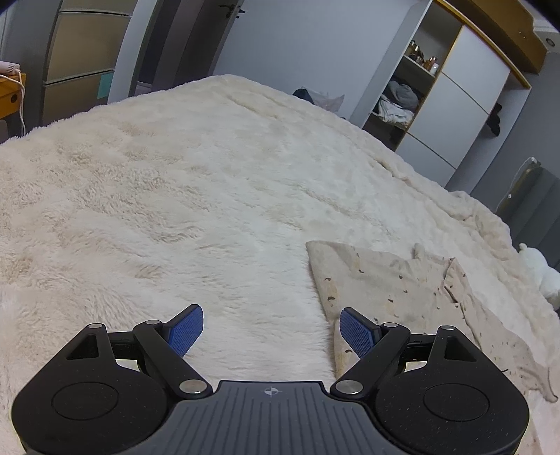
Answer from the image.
Distance from camera: which is greater, point [201, 48] or point [488, 196]? Answer in a sentence. Point [201, 48] sits farther back.
For this photo, is point [450, 143] or point [382, 169] closer to the camera? Tell me briefly. Going with point [382, 169].
Work out how far point [415, 105] is from the camera's viewpoint. [metres] Tell me briefly. Close to 1.68 m.
Quick check: how far is point [488, 196] from point [415, 105] in metres? Answer in a sentence. They're about 0.94 m apart.
the depth at point [453, 140] in metres? Tell me briefly. 1.66 m from the camera.
Is the separation between point [483, 250] and the camera under 0.4 m? no
